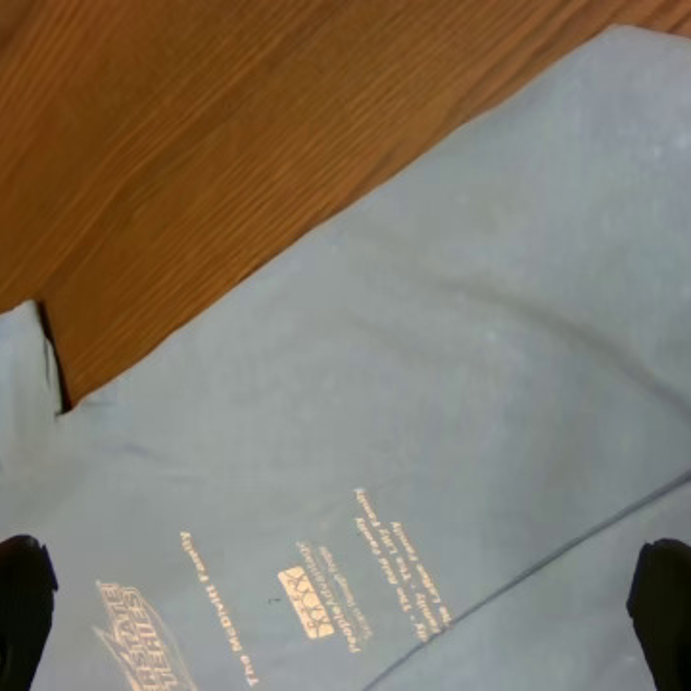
[INFO] claw tip to the T-shirt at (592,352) distance (meters): 0.21
